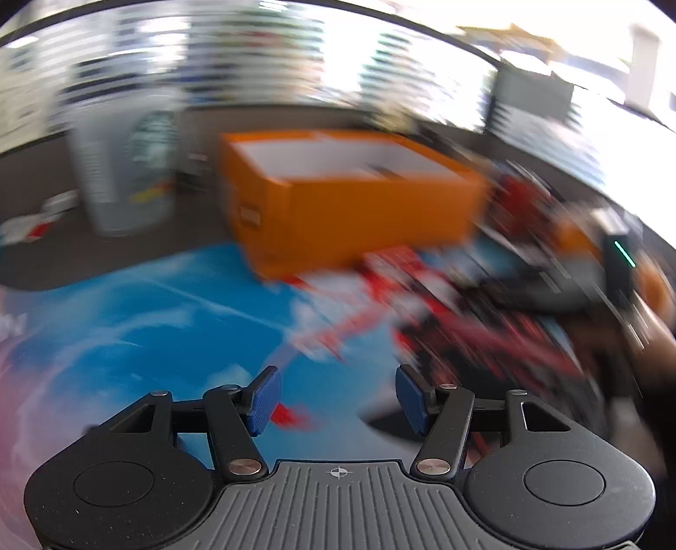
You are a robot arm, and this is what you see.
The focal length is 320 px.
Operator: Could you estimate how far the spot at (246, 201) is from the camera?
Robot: The spot at (246, 201) sits about 30.8 cm away.
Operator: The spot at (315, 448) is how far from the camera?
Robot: Approximately 18.0 cm.
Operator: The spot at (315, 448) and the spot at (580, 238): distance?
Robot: Looks like 44.6 cm.
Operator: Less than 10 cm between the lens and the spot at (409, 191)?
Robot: No
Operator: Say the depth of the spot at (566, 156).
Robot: About 56.9 cm from the camera.
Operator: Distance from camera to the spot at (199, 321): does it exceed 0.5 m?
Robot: No
